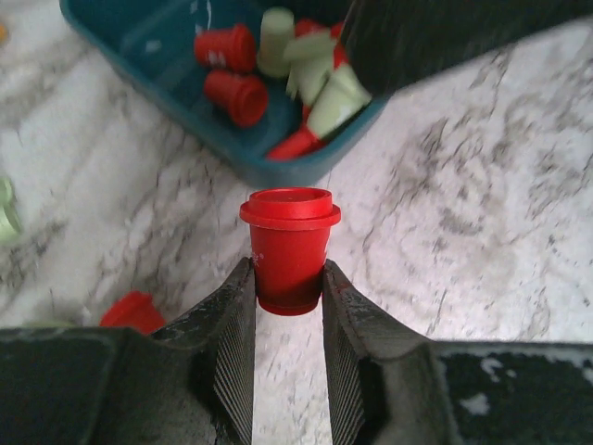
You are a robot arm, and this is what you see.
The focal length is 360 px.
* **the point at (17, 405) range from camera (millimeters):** 31
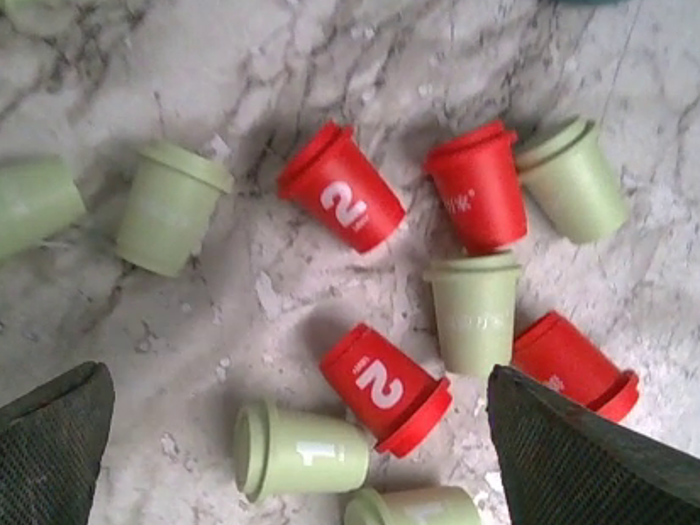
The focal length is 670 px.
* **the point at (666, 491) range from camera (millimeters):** 80
